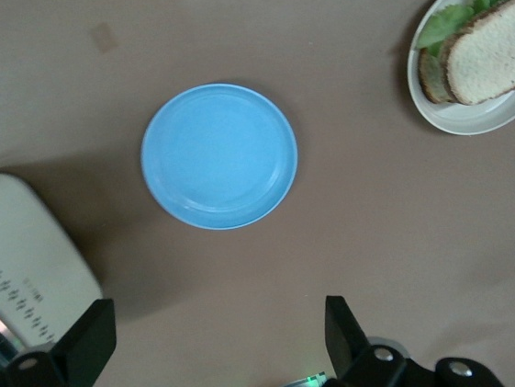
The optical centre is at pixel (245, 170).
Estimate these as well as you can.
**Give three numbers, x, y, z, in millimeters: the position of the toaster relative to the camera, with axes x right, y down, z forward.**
(-250, 94, 378)

